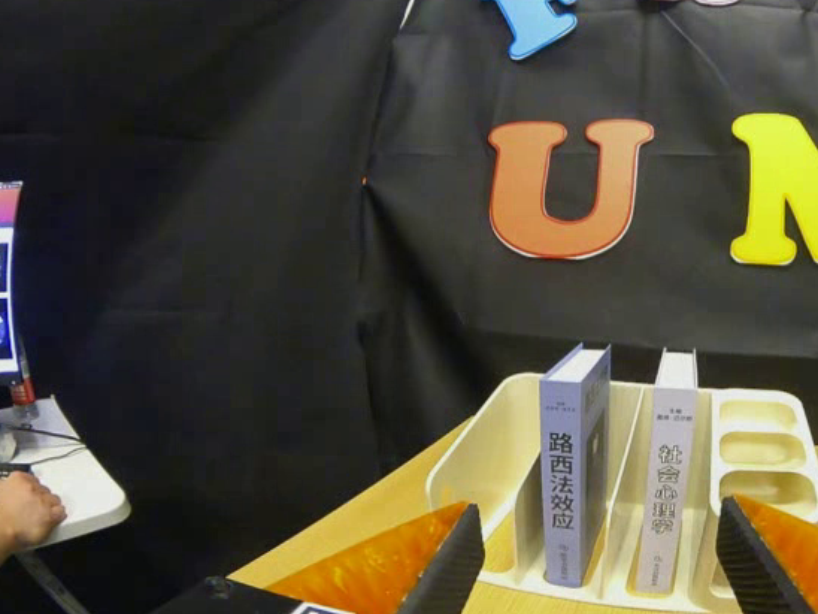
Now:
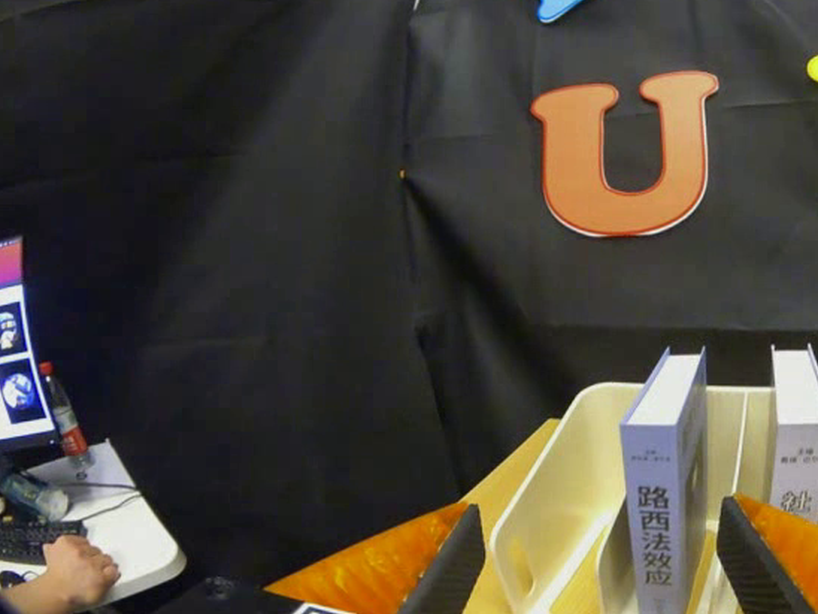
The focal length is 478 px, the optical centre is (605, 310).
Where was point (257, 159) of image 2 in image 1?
[241, 148]
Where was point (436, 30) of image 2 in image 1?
[416, 52]
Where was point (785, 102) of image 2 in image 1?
[709, 154]
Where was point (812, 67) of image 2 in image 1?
[736, 126]
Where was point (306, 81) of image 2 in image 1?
[295, 82]
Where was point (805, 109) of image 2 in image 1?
[724, 162]
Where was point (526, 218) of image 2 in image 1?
[470, 234]
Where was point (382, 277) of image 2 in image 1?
[333, 272]
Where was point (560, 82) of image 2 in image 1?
[518, 117]
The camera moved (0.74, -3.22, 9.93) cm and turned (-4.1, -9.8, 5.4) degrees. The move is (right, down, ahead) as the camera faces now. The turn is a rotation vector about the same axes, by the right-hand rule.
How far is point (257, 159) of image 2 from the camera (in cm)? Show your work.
In image 1: (241, 148)
Lens distortion: too large to triangulate
Estimated depth ≈ 56.6 cm
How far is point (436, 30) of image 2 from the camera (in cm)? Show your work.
In image 1: (416, 52)
Lens distortion: too large to triangulate
Estimated depth ≈ 71.4 cm
